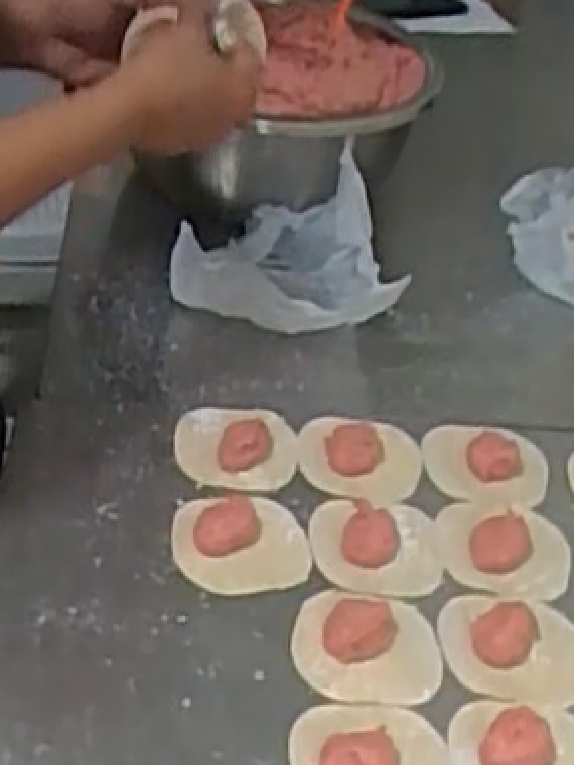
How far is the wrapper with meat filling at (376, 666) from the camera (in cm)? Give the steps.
Endpoints: (290, 649), (440, 649)
True span ~ 8.1 cm
Apparent span = 440 - 290 = 150 px
Focal length ~ 1220 px
Depth = focal length * true span / apparent span = 1220 * 8.1 / 150 = 65.9 cm
